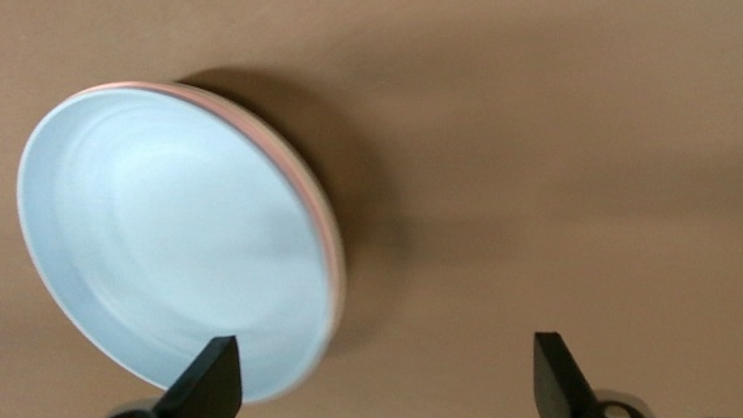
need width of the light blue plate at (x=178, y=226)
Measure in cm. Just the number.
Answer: 19.5
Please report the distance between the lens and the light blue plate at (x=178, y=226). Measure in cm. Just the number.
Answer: 30.0
